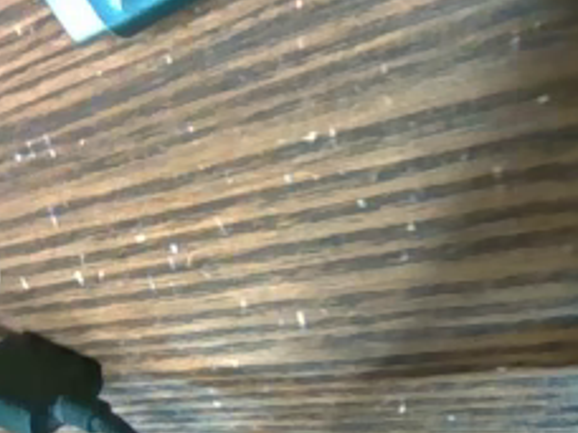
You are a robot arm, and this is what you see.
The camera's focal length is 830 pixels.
(1) Given 60 millimetres, is the spot at (551, 373) nearer the camera than that? Reply YES or NO.
Solution: NO
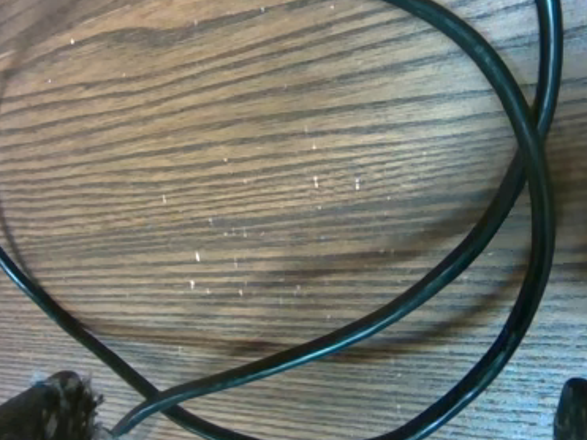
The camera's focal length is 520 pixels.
(2) Given 170 millimetres, is the spot at (554, 79) nearer the camera than that? Reply YES or NO.
Solution: YES
